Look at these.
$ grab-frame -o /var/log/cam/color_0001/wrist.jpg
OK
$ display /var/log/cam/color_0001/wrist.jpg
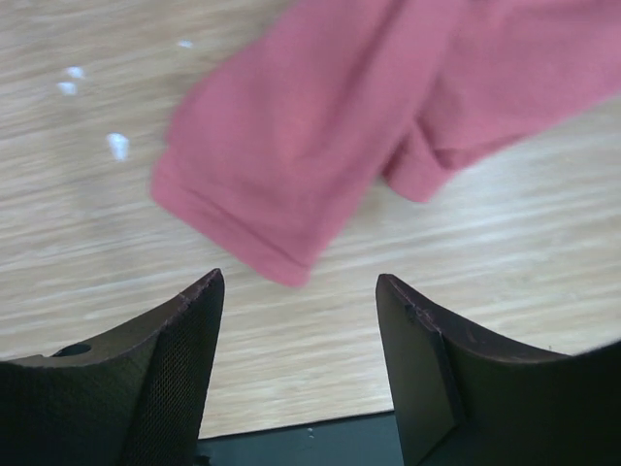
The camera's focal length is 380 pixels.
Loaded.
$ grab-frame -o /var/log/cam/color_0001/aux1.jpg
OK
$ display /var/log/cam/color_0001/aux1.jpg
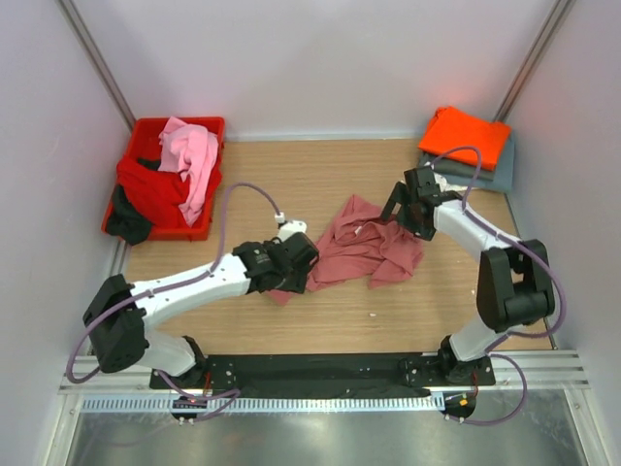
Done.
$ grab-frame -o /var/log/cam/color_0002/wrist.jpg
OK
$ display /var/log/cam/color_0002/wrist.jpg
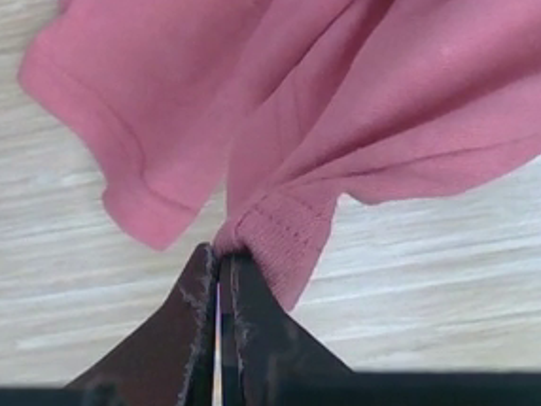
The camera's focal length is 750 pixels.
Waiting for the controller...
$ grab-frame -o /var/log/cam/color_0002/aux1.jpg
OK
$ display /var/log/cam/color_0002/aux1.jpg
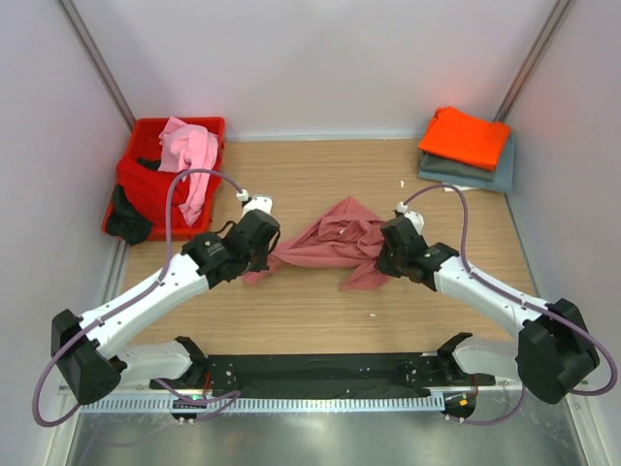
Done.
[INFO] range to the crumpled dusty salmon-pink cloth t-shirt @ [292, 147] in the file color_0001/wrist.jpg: 223mm
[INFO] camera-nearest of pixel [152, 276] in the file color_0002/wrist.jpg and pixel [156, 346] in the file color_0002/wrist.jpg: pixel [156, 346] in the file color_0002/wrist.jpg
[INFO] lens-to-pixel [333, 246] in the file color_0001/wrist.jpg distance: 242mm
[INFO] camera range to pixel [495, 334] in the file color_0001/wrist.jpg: 89mm
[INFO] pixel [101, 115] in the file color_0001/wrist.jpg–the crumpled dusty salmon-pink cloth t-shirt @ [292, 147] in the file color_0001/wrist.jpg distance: 114mm
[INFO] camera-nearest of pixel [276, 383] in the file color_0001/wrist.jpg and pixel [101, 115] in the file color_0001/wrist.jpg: pixel [101, 115] in the file color_0001/wrist.jpg
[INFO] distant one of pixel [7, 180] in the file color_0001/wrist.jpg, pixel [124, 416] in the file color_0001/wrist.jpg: pixel [7, 180] in the file color_0001/wrist.jpg
